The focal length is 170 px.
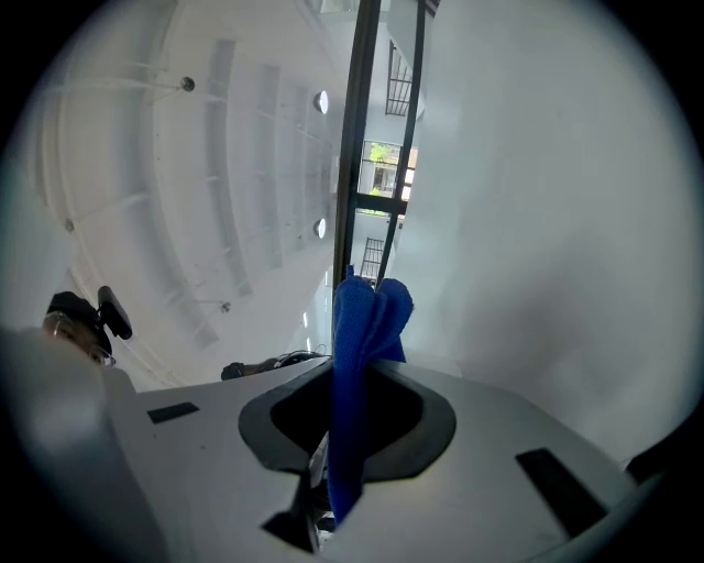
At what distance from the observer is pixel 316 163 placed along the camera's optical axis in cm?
483.7

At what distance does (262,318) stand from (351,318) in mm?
4065

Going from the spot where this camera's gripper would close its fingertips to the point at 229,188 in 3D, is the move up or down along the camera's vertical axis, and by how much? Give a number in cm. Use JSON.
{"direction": "up", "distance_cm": 186.3}

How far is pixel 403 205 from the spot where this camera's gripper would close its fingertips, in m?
0.648

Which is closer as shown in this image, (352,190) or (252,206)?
(352,190)

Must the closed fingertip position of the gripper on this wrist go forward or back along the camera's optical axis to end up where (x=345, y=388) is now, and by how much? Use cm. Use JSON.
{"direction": "back", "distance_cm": 2.2}

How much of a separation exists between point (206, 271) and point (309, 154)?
4.430 metres

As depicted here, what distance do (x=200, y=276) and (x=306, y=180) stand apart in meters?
4.063

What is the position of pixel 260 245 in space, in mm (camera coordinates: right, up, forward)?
(-2326, 868, 3824)

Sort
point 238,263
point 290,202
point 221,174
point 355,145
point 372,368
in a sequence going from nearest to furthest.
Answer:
1. point 372,368
2. point 355,145
3. point 221,174
4. point 238,263
5. point 290,202

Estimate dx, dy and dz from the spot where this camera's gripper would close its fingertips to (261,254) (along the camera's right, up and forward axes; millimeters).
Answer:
(-2324, 708, 3798)

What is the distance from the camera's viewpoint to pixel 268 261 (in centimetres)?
421.3

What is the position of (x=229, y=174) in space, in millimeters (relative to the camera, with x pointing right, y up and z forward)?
(-2403, 2068, 2470)

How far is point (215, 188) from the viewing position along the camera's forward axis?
7.590ft

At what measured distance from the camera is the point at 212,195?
2310mm

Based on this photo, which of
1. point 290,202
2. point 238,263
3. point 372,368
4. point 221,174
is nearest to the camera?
point 372,368

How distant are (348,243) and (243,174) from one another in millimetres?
3697

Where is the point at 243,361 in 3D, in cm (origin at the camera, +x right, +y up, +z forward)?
(-212.3, -158.2, 271.2)

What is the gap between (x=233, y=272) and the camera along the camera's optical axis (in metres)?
3.199

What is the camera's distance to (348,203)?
0.639m

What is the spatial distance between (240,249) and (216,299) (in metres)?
1.214

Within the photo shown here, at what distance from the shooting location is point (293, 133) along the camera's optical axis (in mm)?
3549

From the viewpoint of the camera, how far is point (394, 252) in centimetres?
74.7

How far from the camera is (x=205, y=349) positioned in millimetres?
2441

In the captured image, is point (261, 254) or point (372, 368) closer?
point (372, 368)

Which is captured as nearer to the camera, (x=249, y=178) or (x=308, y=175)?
(x=249, y=178)

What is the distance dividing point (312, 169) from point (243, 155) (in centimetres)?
264.2
